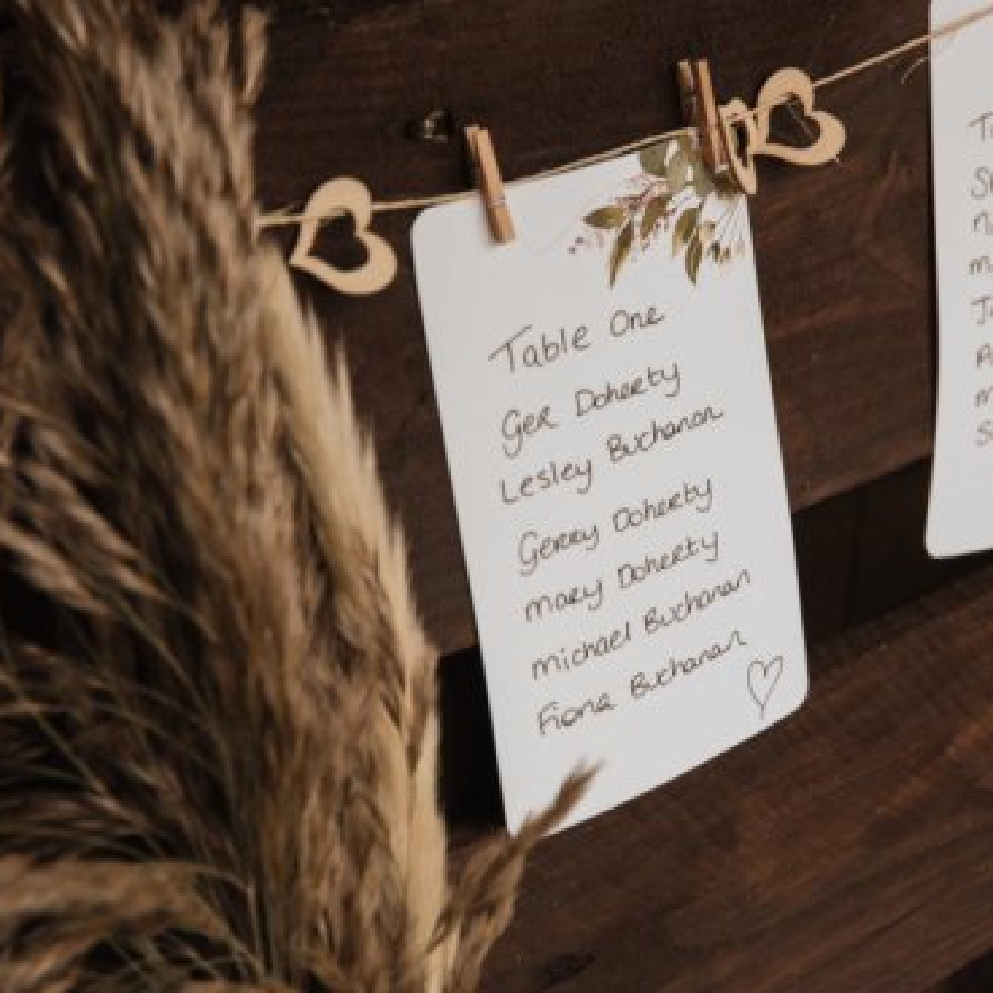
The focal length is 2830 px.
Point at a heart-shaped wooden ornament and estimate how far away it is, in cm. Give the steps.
Position in the image: (759, 128)
Endpoints: (729, 149), (832, 114)
Span in the image = sqrt((832 - 729)^2 + (149 - 114)^2) = 109 px
True span: about 2.8 cm
Depth = focal length * true span / span in the image = 2830 * 2.8 / 109 = 72.7 cm
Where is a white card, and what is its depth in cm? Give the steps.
Position in the image: (613, 476)
Endpoints: (586, 168), (646, 789)
Span in the image = sqrt((646 - 586)^2 + (789 - 168)^2) = 624 px
True span: about 16.1 cm
Depth = focal length * true span / span in the image = 2830 * 16.1 / 624 = 73.0 cm
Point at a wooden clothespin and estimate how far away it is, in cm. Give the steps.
Position in the image: (489, 182)
Endpoints: (473, 125), (505, 241)
Span in the image = sqrt((505 - 473)^2 + (241 - 125)^2) = 120 px
True span: about 2.9 cm
Depth = focal length * true span / span in the image = 2830 * 2.9 / 120 = 68.4 cm
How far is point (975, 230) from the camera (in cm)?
81.4
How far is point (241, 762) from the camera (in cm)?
61.2
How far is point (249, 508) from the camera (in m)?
0.595
